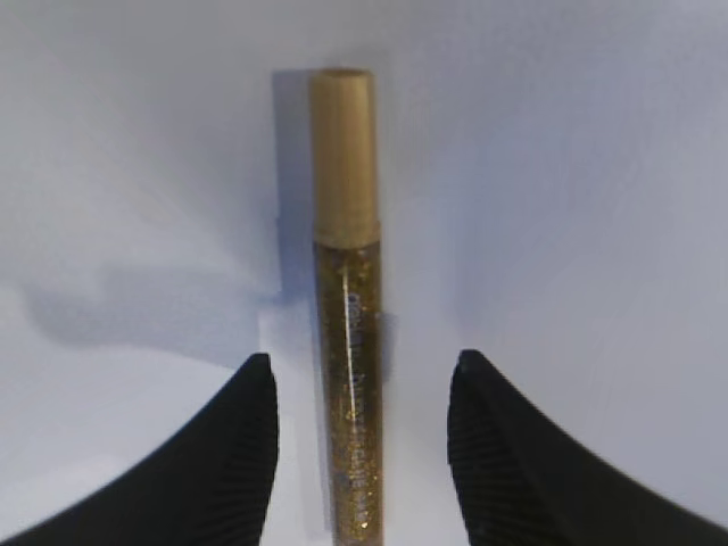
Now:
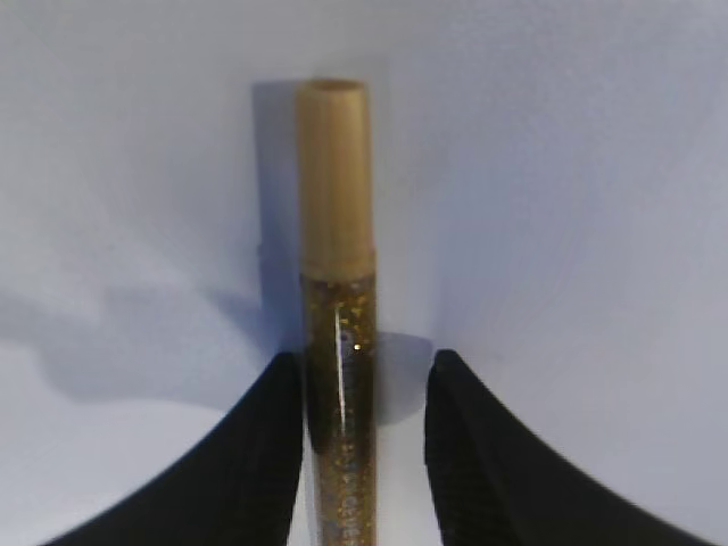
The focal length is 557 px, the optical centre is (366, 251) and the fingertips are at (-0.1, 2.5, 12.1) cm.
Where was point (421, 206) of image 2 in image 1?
[425, 185]
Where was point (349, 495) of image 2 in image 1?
[358, 447]
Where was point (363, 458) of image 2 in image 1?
[370, 413]
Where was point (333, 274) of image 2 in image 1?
[342, 242]
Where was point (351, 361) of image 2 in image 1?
[359, 321]
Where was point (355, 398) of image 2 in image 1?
[362, 356]
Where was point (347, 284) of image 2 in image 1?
[355, 251]
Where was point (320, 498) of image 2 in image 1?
[331, 452]
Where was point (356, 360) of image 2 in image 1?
[363, 319]
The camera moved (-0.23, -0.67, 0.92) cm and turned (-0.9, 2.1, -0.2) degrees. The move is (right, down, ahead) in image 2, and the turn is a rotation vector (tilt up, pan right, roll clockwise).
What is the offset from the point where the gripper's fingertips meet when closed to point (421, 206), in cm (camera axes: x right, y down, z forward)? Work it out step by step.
In image 1: (425, 185)
Lens distortion: small
Without the rotation = (425, 185) rotated by (0.9, -2.1, 0.2) degrees = (405, 177)
Parallax in y = 177 - 206 = -29 px
Pixels from centre = 177 - 251 = -74 px
Depth = (focal length · move down - pixels from centre · move ahead) / parallax = (557 · (-0.67) - (-74) · 0.92) / (-29) = (-373.19 - (-68.08)) / (-29) = -305.11 / (-29) = 10.5 cm
Right of the camera = (x - centre x) · depth / focal length = (421 - 366) · 10.5 / 557 = 1.0 cm
Down from the camera = (y - centre y) · depth / focal length = (206 - 251) · 10.5 / 557 = -0.8 cm
Offset = (right, down, depth) - fingertips = (1.0, -0.8, 10.5) - (-0.1, 2.5, 12.1) = (1.1, -3.3, -1.6) cm
Is that point where the fingertips would close? no
